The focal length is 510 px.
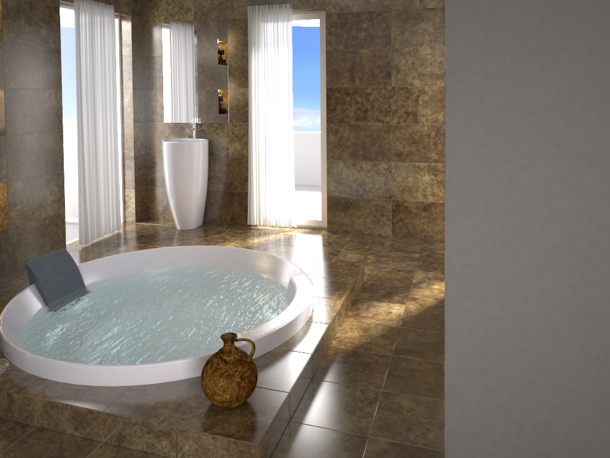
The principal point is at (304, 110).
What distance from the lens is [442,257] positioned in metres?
4.27

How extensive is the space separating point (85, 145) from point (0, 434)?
9.55ft

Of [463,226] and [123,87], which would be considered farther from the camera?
[123,87]

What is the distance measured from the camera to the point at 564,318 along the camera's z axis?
96cm

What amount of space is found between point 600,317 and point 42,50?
14.5 ft

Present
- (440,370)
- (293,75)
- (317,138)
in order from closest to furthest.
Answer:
(440,370), (317,138), (293,75)

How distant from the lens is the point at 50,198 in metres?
4.39

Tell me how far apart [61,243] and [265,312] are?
2382 mm

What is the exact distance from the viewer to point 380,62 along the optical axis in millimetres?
4864

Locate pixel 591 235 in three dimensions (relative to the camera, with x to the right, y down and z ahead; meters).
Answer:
(0.52, 0.23, 0.94)

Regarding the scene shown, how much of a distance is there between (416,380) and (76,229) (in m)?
4.12

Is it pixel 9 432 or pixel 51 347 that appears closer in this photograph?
pixel 9 432

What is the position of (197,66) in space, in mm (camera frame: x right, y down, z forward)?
(-1135, -463, 5433)

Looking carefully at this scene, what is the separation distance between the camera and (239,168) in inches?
210

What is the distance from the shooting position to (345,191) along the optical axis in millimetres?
5013

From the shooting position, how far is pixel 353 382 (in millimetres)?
2451

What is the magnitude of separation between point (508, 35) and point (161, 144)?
5.06 meters

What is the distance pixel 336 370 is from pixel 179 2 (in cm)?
409

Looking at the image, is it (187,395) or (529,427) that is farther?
(187,395)

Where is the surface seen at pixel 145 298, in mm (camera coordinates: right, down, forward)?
(-1016, 1193, 3269)

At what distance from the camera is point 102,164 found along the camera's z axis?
4.96 metres

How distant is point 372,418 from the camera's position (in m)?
2.18

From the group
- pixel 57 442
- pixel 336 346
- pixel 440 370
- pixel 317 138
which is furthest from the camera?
pixel 317 138
